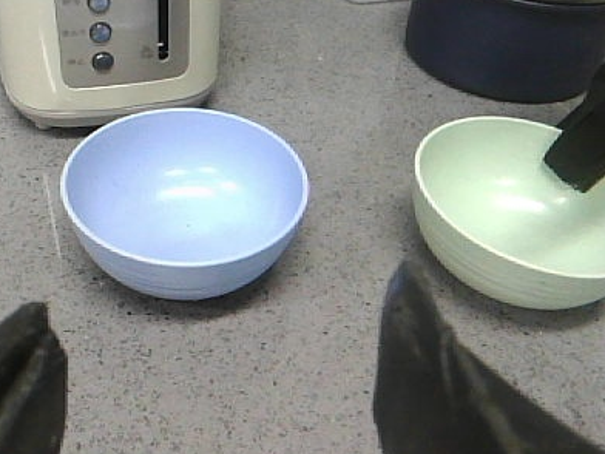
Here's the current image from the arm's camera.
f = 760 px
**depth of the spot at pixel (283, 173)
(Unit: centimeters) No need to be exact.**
44 cm.

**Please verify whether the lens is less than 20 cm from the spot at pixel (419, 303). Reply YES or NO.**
YES.

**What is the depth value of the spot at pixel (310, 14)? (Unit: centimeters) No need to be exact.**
68 cm.

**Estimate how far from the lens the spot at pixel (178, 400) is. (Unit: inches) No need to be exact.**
15 in.

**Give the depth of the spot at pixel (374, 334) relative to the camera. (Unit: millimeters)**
416 mm.

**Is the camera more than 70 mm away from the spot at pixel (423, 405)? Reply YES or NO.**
YES.

